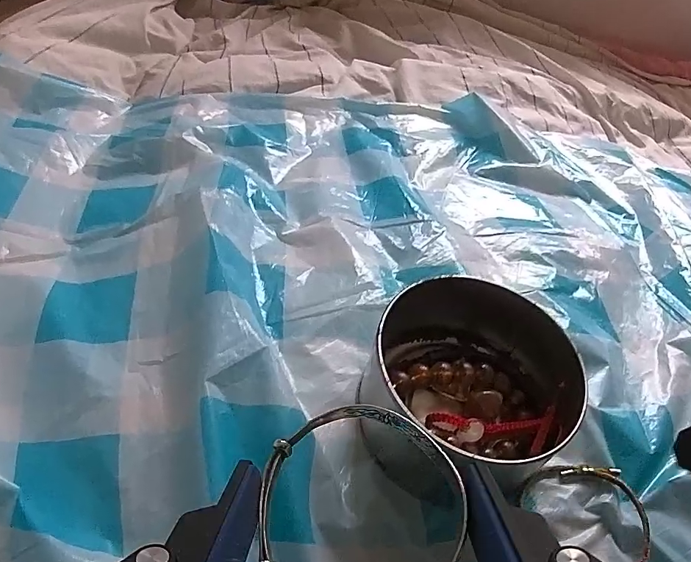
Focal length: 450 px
- direct distance the round metal tin at (573, 392)–the crinkled blue-and-white checked plastic sheet at (81, 318): 10.0 in
- point-to-point distance pixel (109, 4)–pixel (387, 435): 25.2 in
- the crinkled blue-and-white checked plastic sheet at (81, 318) range from camera: 8.7 in
- distance camera to the round metal tin at (573, 392): 7.2 in
